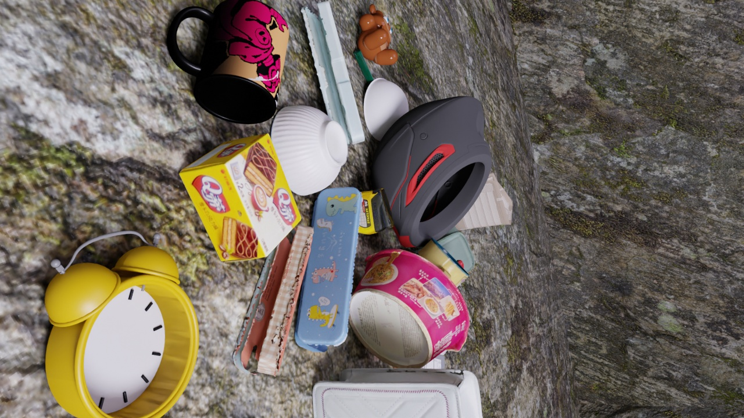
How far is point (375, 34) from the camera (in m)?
0.894
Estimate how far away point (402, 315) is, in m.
0.717
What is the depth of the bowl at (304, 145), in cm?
68.7
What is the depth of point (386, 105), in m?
0.910
